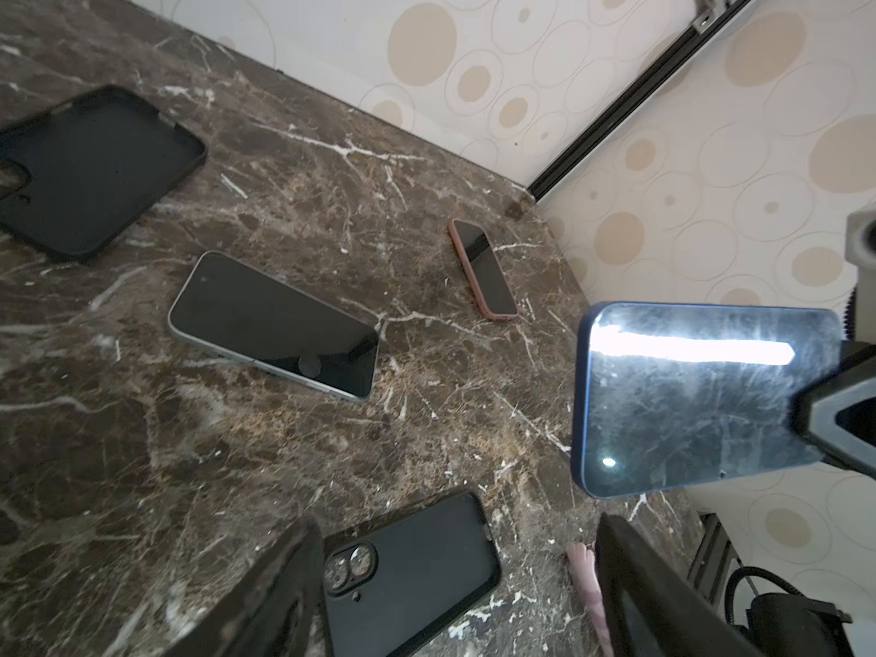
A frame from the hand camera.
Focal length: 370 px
Prompt: How far off is the black phone case located at (101, 154) from whoever took this picture?
Response: Roughly 25.6cm

Prompt: Which way and how far, horizontally and vertically, to line the fingers up with the black phone case located at (101, 154)?
Response: 24.6cm to the left, then 7.5cm up

